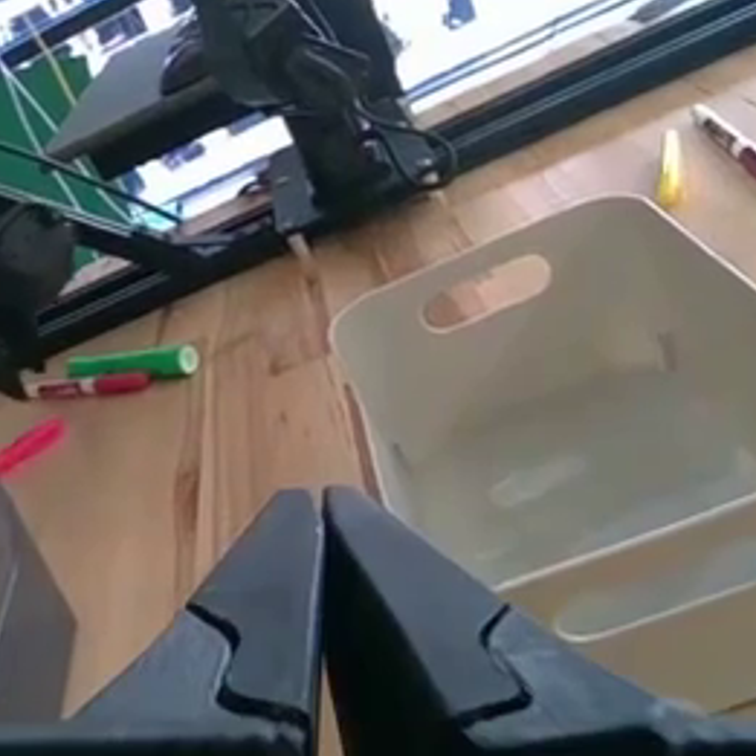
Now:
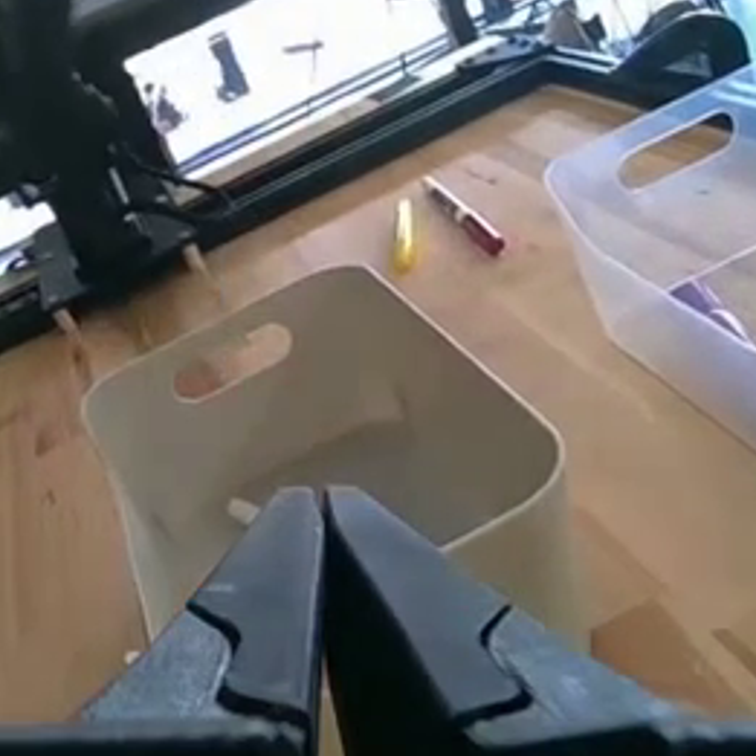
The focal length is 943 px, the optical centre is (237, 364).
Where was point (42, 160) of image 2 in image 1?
[286, 83]
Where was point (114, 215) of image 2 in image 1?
[352, 141]
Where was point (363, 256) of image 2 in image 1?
[628, 188]
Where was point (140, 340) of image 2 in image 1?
[377, 268]
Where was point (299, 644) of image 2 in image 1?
on the gripper
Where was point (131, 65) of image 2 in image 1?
out of view
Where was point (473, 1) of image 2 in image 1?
out of view
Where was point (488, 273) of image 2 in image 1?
out of view
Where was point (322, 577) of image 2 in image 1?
on the gripper
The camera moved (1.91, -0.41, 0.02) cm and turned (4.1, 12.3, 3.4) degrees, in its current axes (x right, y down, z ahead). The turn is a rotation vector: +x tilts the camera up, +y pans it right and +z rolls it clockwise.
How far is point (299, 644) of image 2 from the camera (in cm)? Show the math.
Match in image 1: it moves with the camera, so can't triangulate
Depth ≈ 6.8 cm
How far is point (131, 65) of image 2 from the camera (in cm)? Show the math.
Match in image 1: out of view, so can't triangulate
Depth ≈ 112.1 cm
